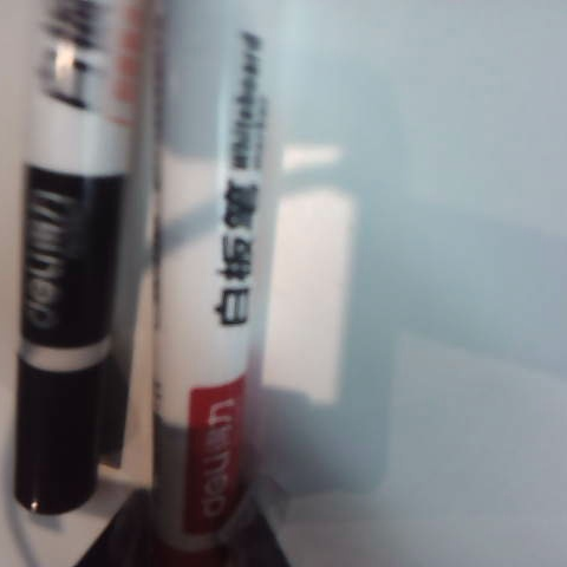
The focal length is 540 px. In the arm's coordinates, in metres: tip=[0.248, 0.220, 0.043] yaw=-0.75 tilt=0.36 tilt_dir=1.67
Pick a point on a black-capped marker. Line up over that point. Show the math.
Black-capped marker: pixel (71, 297)
Where the gripper would land: (195, 490)
Error right in the picture ≈ -0.016 m
Error up in the picture ≈ 0.037 m
Picture right, in the arm's axes = (cos(yaw), sin(yaw)) = (cos(-0.75), sin(-0.75)) = (0.732, -0.682)
Picture up, in the arm's axes = (-sin(yaw), cos(yaw)) = (0.682, 0.732)
Move = error right × picture right + error up × picture up = -0.016 × (0.732, -0.682) + 0.037 × (0.682, 0.732) = (0.014, 0.038) m
Goal = tip + move = (0.248, 0.220) + (0.014, 0.038) = (0.262, 0.258) m
Distance to move = √(0.014² + 0.038²) = 0.040 m
Lined up before the move (within 0.02 m)? 0.040 ≥ 0.02, so no
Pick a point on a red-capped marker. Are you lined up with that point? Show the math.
Red-capped marker: pixel (209, 307)
Where the gripper would land: (195, 490)
Error right in the picture ≈ 0.006 m
Error up in the picture ≈ 0.038 m
Picture right, in the arm's axes = (cos(yaw), sin(yaw)) = (cos(-0.75), sin(-0.75)) = (0.732, -0.682)
Picture up, in the arm's axes = (-sin(yaw), cos(yaw)) = (0.682, 0.732)
Move = error right × picture right + error up × picture up = 0.006 × (0.732, -0.682) + 0.038 × (0.682, 0.732) = (0.030, 0.024) m
Goal = tip + move = (0.248, 0.220) + (0.030, 0.024) = (0.278, 0.244) m
Distance to move = √(0.030² + 0.024²) = 0.038 m
Lined up (within 0.02 m)? 0.038 ≥ 0.02, so no
